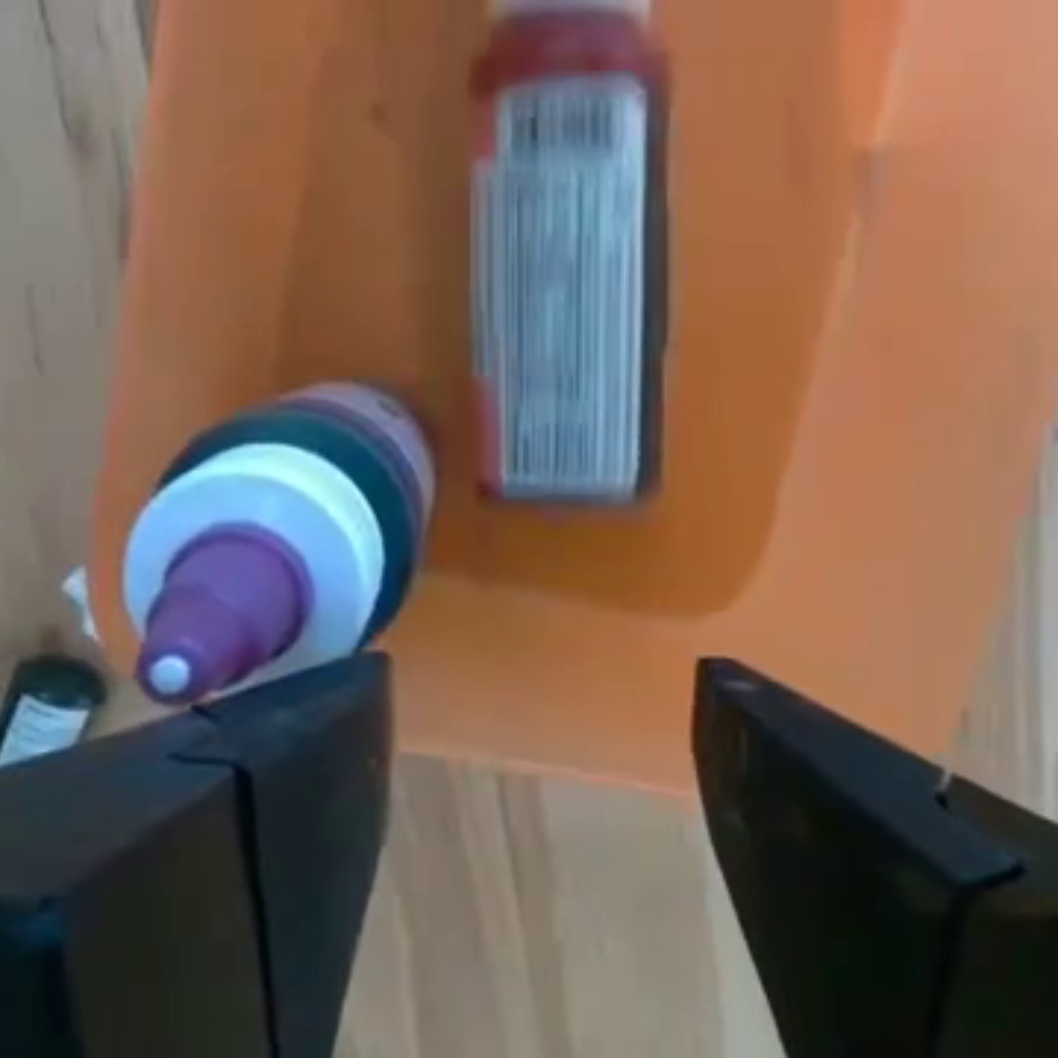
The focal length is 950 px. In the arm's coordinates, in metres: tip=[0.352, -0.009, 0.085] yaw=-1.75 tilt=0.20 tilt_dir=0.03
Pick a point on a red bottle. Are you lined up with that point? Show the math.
Red bottle: pixel (574, 69)
Where the gripper would land: (538, 552)
Gap right in the image ≈ 0.004 m
Gap up in the image ≈ 0.084 m
Image right, in the arm's axes = (cos(yaw), sin(yaw)) = (cos(-1.75), sin(-1.75)) = (-0.178, -0.984)
Image up, in the arm's axes = (-sin(yaw), cos(yaw)) = (0.984, -0.178)
Move = gap right × image right + gap up × image up = 0.004 × (-0.178, -0.984) + 0.084 × (0.984, -0.178) = (0.082, -0.019) m
New position = tip + move = (0.352, -0.009) + (0.082, -0.019) = (0.434, -0.028) m
Length of the move = √(0.082² + (-0.019)²) = 0.084 m
Lined up (within 0.02 m)? 0.084 ≥ 0.02, so no
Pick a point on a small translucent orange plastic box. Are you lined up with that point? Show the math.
Small translucent orange plastic box: pixel (900, 130)
Where the gripper would land: (538, 552)
Gap right in the image ≈ 0.068 m
Gap up in the image ≈ 0.083 m
Image right, in the arm's axes = (cos(yaw), sin(yaw)) = (cos(-1.75), sin(-1.75)) = (-0.178, -0.984)
Image up, in the arm's axes = (-sin(yaw), cos(yaw)) = (0.984, -0.178)
Move = gap right × image right + gap up × image up = 0.068 × (-0.178, -0.984) + 0.083 × (0.984, -0.178) = (0.070, -0.082) m
New position = tip + move = (0.352, -0.009) + (0.070, -0.082) = (0.422, -0.091) m
Length of the move = √(0.070² + (-0.082)²) = 0.108 m
Lined up (within 0.02 m)? 0.108 ≥ 0.02, so no
